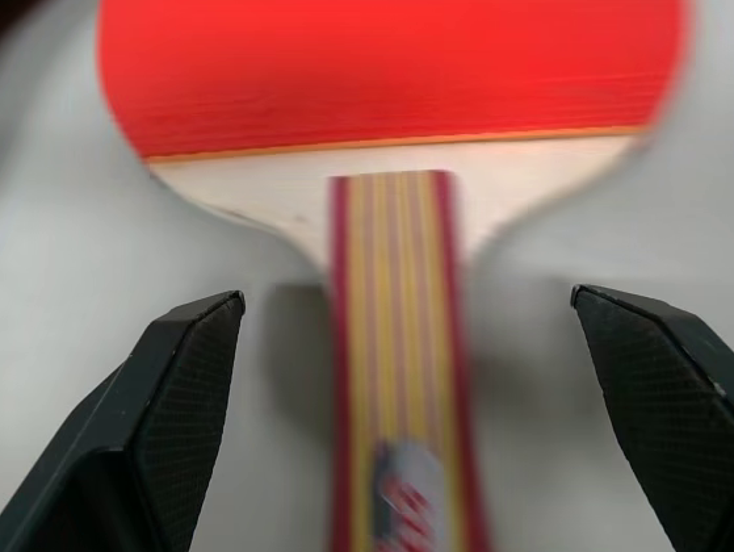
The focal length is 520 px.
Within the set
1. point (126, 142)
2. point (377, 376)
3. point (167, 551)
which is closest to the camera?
point (167, 551)

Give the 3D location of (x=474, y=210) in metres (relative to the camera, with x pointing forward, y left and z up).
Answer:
(0.110, -0.023, 0.014)

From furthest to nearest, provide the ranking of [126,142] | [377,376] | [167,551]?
[126,142]
[377,376]
[167,551]

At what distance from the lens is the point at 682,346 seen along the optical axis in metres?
0.073

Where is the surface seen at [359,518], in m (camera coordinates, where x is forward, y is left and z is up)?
(0.082, 0.001, -0.038)

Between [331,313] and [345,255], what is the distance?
0.049ft

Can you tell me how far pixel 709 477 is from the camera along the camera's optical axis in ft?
0.221

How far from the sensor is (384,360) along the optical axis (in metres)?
0.097

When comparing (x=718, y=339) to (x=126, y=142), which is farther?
(x=126, y=142)

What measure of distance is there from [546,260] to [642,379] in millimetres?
42

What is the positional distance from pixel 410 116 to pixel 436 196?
23 mm

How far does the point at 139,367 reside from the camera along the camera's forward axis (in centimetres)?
6.8

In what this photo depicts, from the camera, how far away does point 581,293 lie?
0.320 feet

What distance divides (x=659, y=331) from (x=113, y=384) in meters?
0.077

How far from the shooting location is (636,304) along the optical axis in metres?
0.086

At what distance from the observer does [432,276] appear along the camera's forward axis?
105 millimetres

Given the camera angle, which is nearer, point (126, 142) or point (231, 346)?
point (231, 346)

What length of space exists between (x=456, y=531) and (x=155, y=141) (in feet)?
0.346

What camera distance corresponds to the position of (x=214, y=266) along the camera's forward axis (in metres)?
0.122

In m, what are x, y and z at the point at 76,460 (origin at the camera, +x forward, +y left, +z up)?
(0.056, 0.032, -0.020)

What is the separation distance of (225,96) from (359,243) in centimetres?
4.9

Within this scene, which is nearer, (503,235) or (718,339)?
(718,339)

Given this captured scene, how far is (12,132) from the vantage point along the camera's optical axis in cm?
13.6
